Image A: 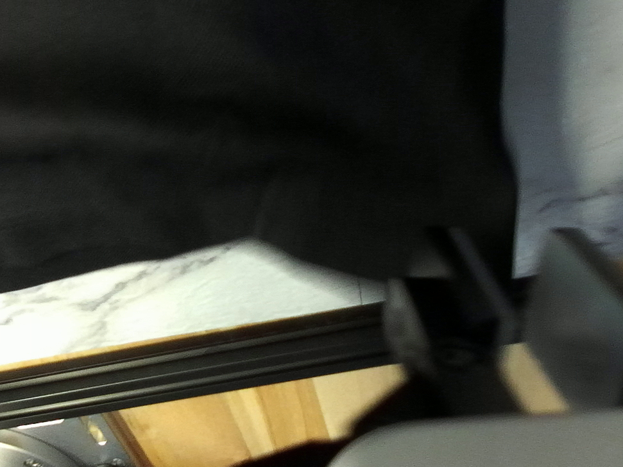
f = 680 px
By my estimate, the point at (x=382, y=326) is 0.296 meters from the camera.
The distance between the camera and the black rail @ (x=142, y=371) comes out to 0.304 meters.
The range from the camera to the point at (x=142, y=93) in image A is 0.210 meters.
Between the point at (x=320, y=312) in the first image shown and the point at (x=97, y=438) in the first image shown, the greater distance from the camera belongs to the point at (x=97, y=438) in the first image shown.
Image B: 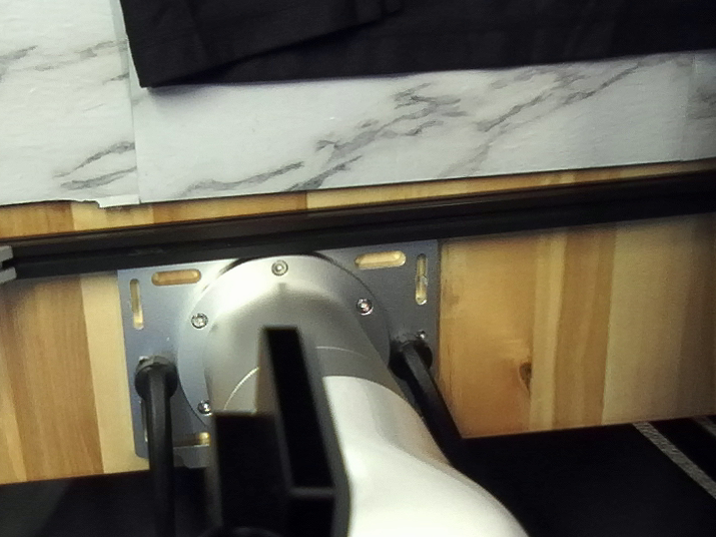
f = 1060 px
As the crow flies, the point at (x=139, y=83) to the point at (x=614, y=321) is 0.320 meters.
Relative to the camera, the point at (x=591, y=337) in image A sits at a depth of 0.136 meters.
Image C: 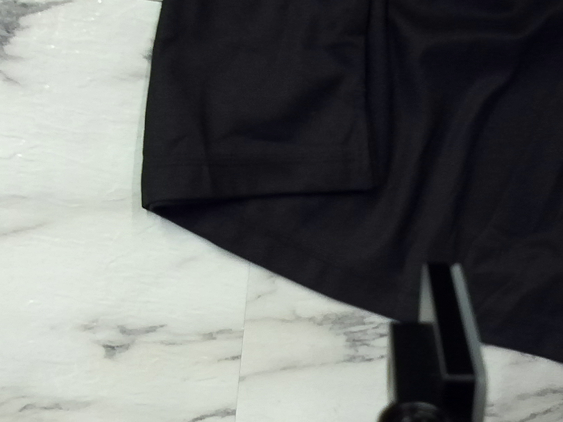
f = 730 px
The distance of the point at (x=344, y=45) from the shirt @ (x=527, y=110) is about 0.125 meters.
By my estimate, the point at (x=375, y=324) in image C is 0.469 meters from the camera.
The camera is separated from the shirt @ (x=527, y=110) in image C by 0.459 meters.
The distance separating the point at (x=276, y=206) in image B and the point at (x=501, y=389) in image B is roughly 0.186 meters.
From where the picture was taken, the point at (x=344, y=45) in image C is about 0.438 meters away.
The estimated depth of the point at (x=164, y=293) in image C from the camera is 0.452 meters.
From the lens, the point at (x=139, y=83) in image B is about 0.565 meters away.
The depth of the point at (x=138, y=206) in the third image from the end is 0.236 meters.
